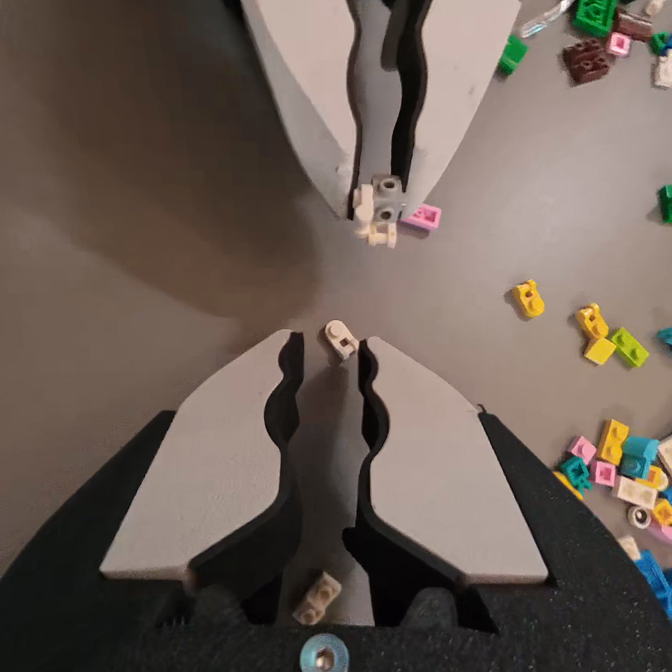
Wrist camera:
Which is further into the scene, the point at (577,84) or the point at (641,362)? Tell me briefly.
I think the point at (577,84).

Tell me the distance from the camera to the point at (97,421). Use centimeters. Round it. Tell me briefly.
I'd say 13 centimetres.

Now determine: the point at (86,91) or the point at (560,155), which is farther from the camera? Tell me briefly.
Probably the point at (560,155).

Work out which of the point at (162,225) and the point at (41,418) is closer to the camera. Tell me briefly.
The point at (41,418) is closer to the camera.

Length of the straight line joining the point at (86,91) and the point at (560,155) (centimeters)? Round it. Tell me briefly.
Roughly 19 centimetres in a straight line.

